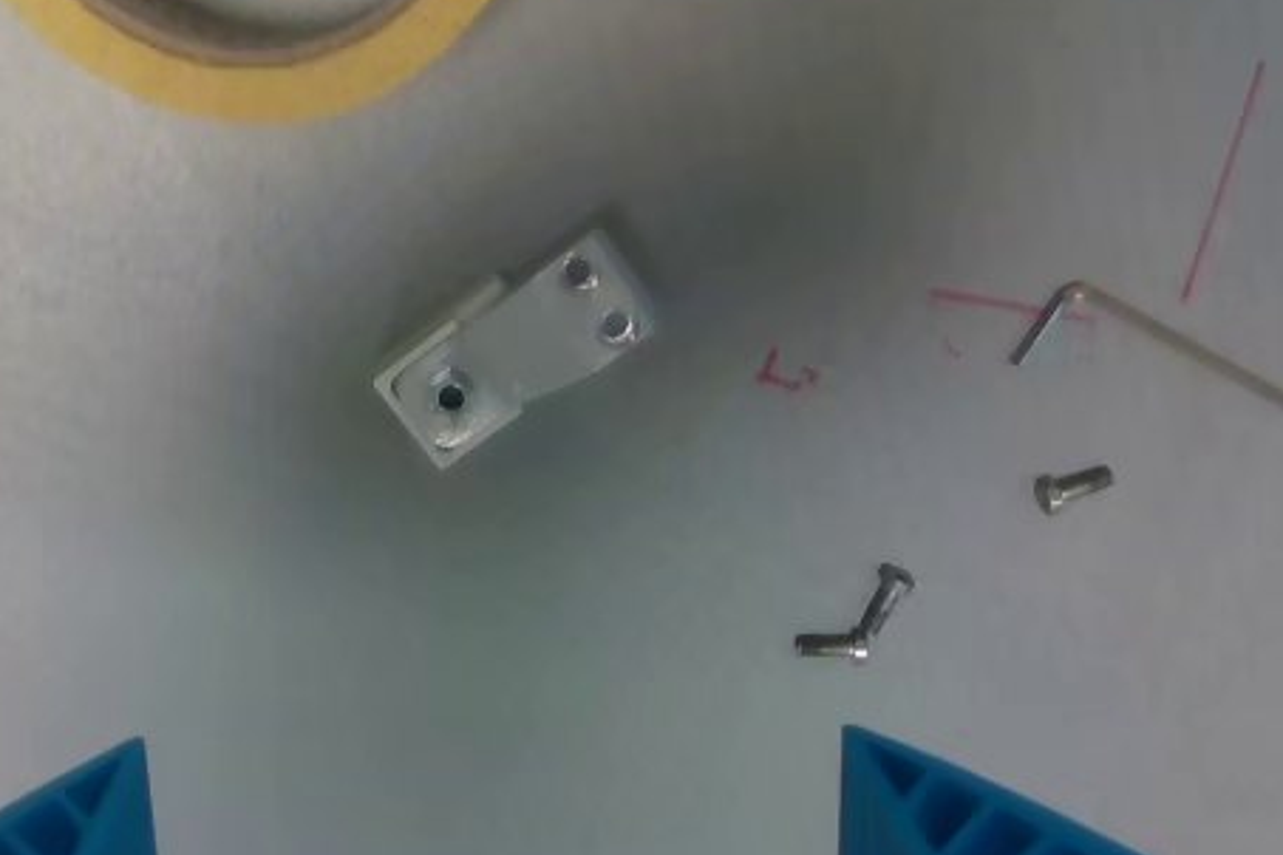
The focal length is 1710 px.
Turning the camera which way, right or left, would succeed in moving the grey metal plate at pixel (276, 610) toward the centre of the frame? -> Left
In the picture, is moving to the Allen key at pixel (1196, 352) from the centre a move towards or away from the right edge? -> Towards
